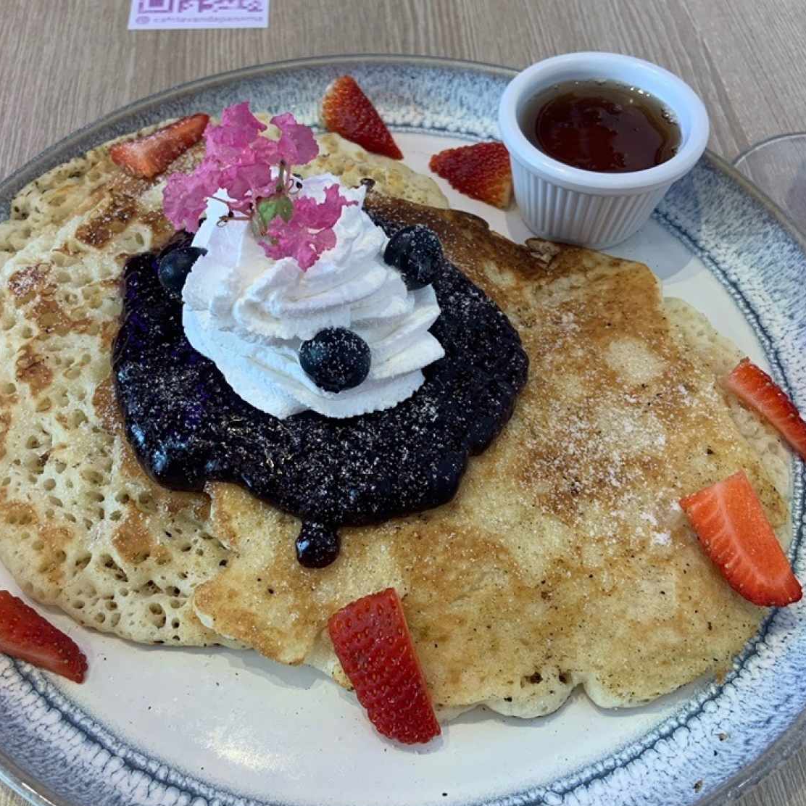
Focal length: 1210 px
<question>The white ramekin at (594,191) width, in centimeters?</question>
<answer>6.4cm.</answer>
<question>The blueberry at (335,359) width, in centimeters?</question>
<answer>1.8cm.</answer>
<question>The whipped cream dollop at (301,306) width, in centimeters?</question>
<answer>6.8cm.</answer>
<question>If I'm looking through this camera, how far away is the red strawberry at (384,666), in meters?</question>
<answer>0.293m.</answer>
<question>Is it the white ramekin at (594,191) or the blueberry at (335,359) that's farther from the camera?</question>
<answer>The white ramekin.</answer>
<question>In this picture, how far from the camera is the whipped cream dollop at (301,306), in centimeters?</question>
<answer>30.0cm.</answer>
